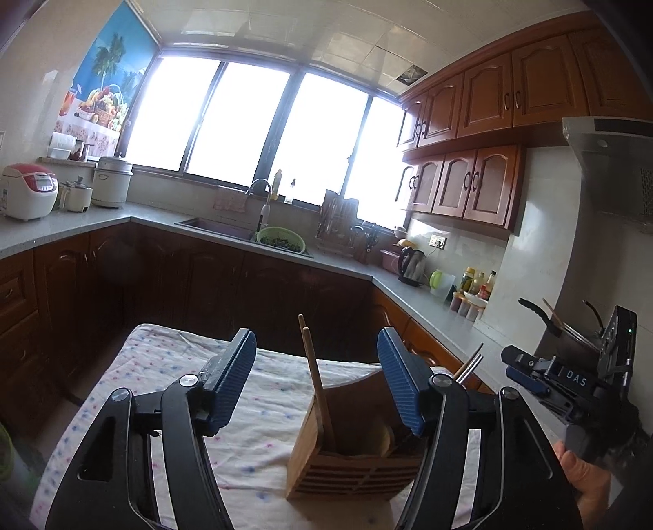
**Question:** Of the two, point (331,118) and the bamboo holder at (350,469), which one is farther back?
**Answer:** Point (331,118) is deeper.

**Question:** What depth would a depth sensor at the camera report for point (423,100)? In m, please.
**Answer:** I'd estimate 1.44 m.

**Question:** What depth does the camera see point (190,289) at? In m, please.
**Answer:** Close to 1.25 m.

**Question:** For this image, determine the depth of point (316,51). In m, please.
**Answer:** 1.42 m.

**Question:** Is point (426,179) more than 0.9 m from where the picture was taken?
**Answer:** yes

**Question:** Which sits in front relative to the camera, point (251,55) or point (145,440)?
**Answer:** Going with point (145,440).

